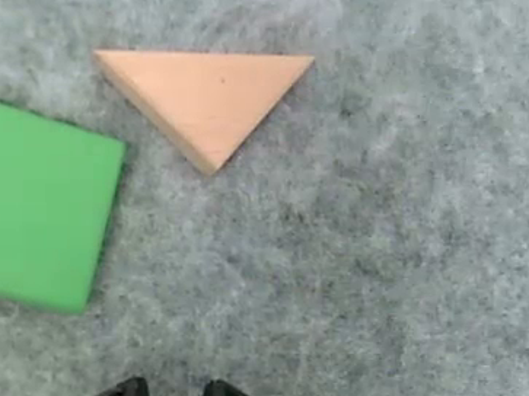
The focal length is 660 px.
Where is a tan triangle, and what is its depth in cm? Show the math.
Location: (207, 99)
Opposite edges: (200, 169), (204, 54)
Size in the image = √((204 - 200)² + (169 - 54)²) = 115 px
Real size ≈ 2.3 cm
Distance from the camera = focal length × real size / size in the image = 660 × 2.3 / 115 = 13.2 cm
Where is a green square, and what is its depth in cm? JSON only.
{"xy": [9, 208], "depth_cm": 12.0}
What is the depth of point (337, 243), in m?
0.146
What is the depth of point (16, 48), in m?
0.130
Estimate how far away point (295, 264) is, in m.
0.143
